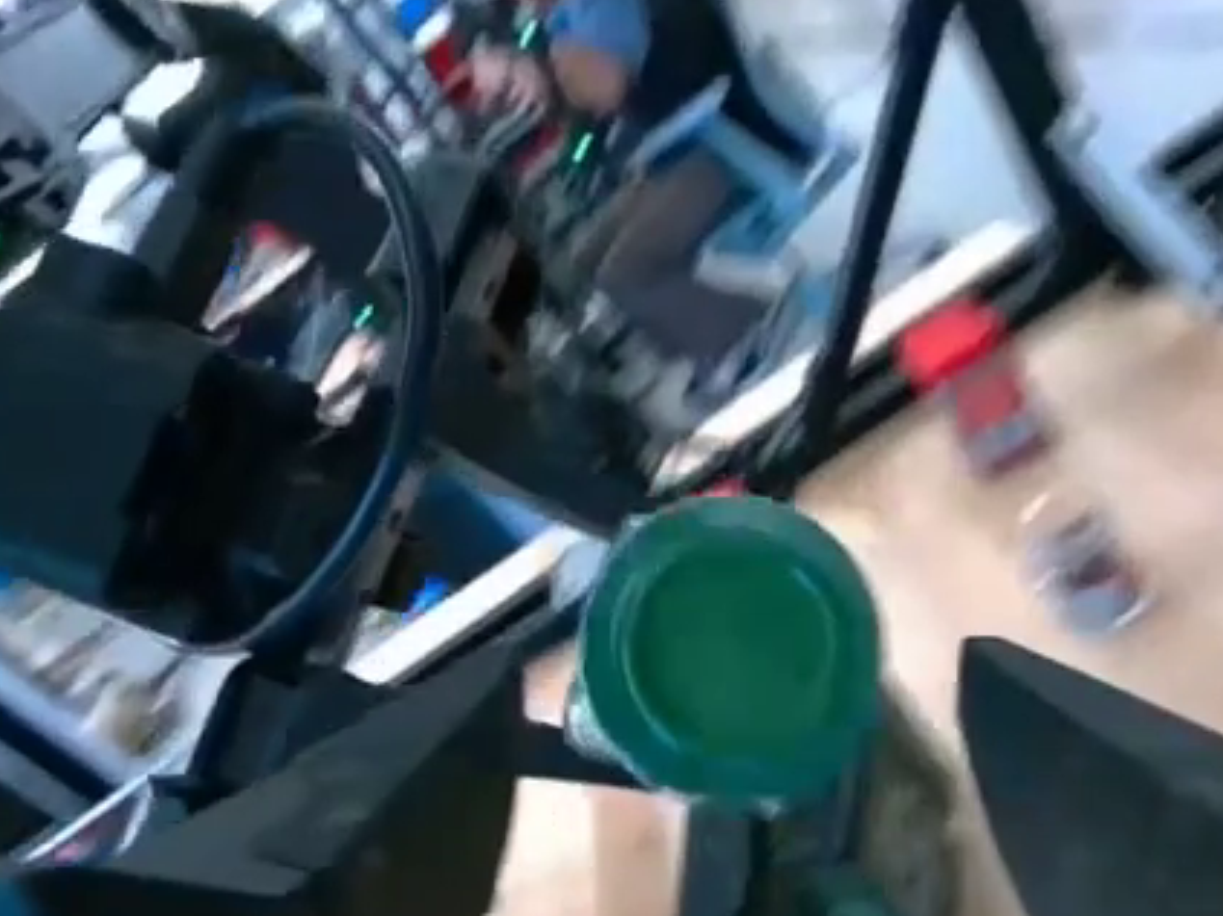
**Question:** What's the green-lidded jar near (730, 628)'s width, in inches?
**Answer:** 1.7 in

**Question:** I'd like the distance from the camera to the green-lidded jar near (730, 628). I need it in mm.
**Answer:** 133 mm

